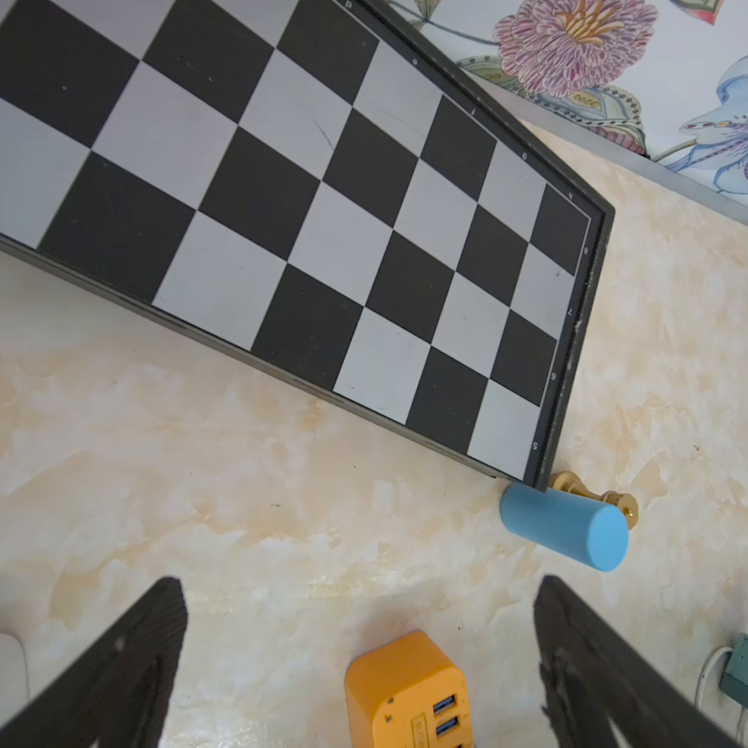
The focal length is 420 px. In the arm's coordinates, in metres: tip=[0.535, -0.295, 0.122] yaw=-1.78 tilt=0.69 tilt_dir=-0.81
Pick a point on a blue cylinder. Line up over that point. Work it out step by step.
Blue cylinder: at (565, 528)
Spot straight below the gripper: (262, 503)
Offset right in the image: about 0.138 m
Offset up in the image: about -0.016 m
Image right, in the arm's axes = (cos(yaw), sin(yaw)) = (cos(-1.78), sin(-1.78)) = (-0.208, -0.978)
Image up, in the arm's axes = (-sin(yaw), cos(yaw)) = (0.978, -0.208)
Move = offset right * image right + offset up * image up = 0.138 * (-0.208, -0.978) + (-0.016) * (0.978, -0.208) = (-0.044, -0.132) m
Goal = tip + move = (0.535, -0.295) + (-0.044, -0.132) = (0.491, -0.427) m
Distance to move = sqrt((-0.044)^2 + (-0.132)^2) = 0.139 m
Lined up to begin with (within 0.02 m)? 0.139 >= 0.02, so no
